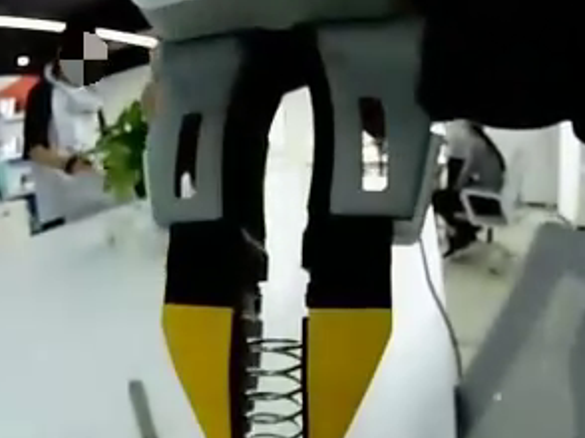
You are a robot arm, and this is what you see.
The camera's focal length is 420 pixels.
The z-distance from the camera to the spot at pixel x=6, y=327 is 51.4 centimeters.
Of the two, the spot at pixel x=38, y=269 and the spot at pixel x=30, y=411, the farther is the spot at pixel x=38, y=269.
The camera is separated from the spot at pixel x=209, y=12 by 11.4 centimeters.
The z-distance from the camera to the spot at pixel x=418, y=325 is 47.2 centimeters.
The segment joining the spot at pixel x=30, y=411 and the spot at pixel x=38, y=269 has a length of 60.5 centimeters.
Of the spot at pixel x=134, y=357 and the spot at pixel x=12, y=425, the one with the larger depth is the spot at pixel x=134, y=357.
